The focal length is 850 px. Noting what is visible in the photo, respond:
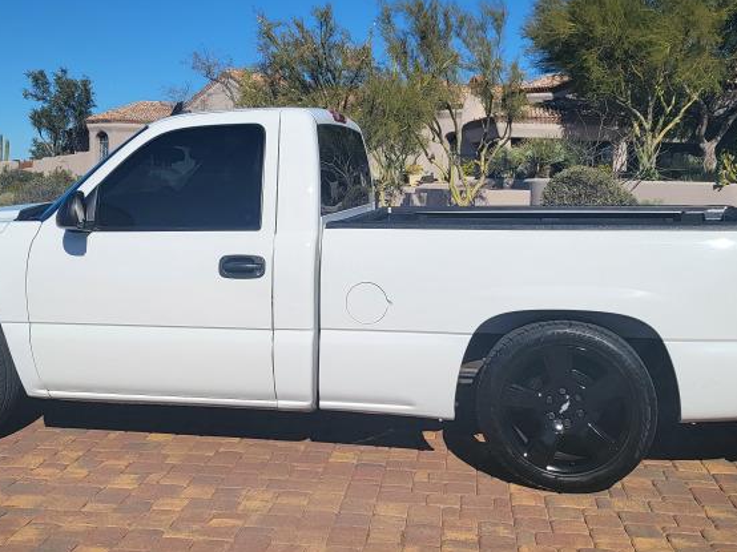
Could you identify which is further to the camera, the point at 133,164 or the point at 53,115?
the point at 53,115

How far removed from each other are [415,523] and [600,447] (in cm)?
98

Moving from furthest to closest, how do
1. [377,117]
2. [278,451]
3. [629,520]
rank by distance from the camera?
1. [377,117]
2. [278,451]
3. [629,520]

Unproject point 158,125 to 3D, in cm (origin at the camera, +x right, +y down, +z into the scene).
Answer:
(-116, -83, 459)

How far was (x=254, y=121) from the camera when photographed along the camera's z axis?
14.8 ft

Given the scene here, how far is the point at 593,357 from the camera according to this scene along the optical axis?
4.11 meters

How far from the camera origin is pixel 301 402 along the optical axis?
435 cm

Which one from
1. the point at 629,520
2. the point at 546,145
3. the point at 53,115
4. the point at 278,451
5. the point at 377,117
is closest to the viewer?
the point at 629,520

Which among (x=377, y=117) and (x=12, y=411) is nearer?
(x=12, y=411)

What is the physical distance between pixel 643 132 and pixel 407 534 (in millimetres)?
27830

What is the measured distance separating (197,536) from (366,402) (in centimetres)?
104

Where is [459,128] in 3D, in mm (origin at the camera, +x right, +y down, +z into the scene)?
(2898, -4747, 26993)

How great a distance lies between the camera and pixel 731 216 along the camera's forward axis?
193 inches

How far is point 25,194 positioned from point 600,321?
21.3 meters

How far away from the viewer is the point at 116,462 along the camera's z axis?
468cm

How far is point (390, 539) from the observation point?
12.5 feet

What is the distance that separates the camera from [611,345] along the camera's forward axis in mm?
4055

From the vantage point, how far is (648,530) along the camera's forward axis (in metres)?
3.97

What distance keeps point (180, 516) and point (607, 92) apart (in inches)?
1009

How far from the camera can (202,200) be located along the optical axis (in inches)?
176

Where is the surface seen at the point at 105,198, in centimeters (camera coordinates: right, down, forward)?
(-143, -42, 450)

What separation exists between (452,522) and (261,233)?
1.65 metres
